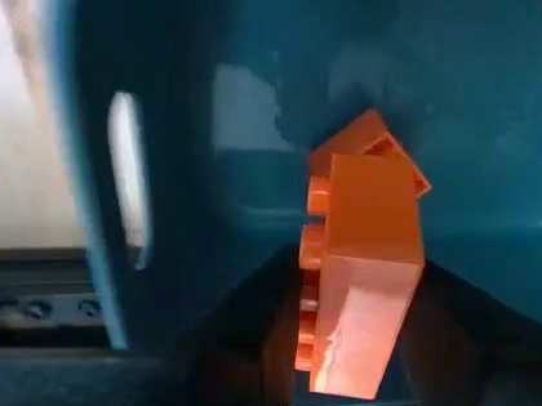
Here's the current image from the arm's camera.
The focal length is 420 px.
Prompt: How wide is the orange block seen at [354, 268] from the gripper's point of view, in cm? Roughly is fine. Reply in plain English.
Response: From the image, the width of the orange block seen at [354, 268] is estimated at 2 centimetres.

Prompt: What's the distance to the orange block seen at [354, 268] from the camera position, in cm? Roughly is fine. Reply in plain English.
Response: In this image, the depth of the orange block seen at [354, 268] is roughly 8 centimetres.

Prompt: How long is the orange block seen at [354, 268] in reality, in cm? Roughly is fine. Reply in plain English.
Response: The actual length of the orange block seen at [354, 268] is close to 6 centimetres.

